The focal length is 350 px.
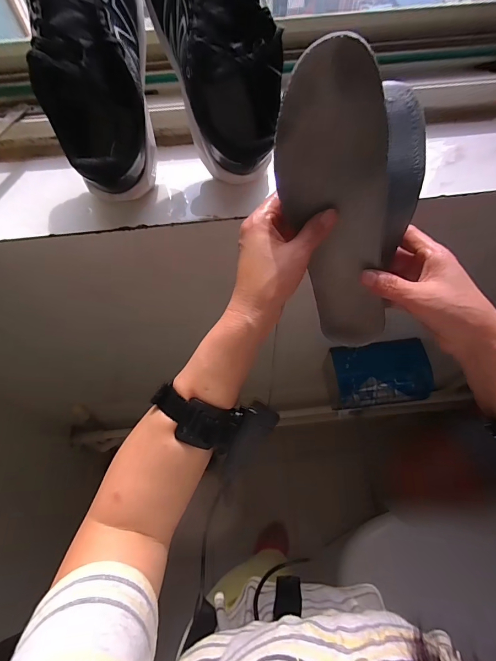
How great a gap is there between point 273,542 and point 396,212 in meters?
1.302

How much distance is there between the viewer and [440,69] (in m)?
0.507

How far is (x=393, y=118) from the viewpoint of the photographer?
0.938 ft

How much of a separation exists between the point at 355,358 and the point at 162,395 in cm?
54.4

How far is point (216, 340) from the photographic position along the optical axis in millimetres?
287

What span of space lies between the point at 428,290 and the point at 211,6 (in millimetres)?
316

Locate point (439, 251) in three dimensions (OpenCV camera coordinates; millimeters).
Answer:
(168, -69, 308)

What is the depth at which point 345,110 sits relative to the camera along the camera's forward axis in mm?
264

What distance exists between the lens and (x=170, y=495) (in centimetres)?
28.7

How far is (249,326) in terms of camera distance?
286 mm

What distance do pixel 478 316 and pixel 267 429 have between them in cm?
19.6

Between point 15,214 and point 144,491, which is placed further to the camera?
point 15,214

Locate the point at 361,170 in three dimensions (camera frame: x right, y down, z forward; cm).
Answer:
(9.2, -13.0, 28.5)

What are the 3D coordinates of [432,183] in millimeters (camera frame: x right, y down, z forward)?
(225, -179, 426)

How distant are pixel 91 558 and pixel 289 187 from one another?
331mm

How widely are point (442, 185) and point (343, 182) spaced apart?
0.668ft

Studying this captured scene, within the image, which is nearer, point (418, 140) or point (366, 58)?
point (366, 58)

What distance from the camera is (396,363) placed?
2.466ft

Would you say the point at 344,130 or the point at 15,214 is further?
the point at 15,214

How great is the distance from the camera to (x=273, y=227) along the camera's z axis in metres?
0.302

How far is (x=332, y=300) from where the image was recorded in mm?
352

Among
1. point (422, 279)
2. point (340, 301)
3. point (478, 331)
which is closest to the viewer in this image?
point (478, 331)

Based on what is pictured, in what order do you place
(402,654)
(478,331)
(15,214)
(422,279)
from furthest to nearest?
(15,214) > (422,279) > (478,331) > (402,654)
